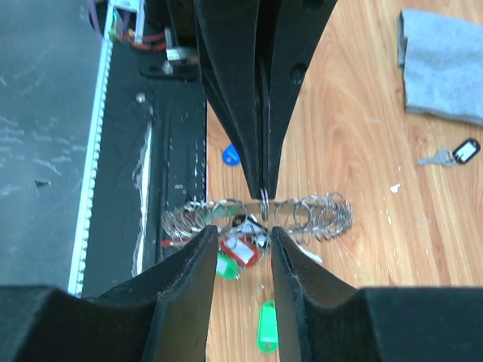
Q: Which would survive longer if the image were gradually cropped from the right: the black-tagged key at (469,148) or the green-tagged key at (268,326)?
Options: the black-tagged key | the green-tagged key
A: the green-tagged key
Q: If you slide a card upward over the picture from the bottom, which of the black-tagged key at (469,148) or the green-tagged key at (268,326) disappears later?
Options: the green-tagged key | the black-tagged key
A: the black-tagged key
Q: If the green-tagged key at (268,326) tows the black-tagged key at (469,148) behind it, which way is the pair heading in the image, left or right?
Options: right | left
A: left
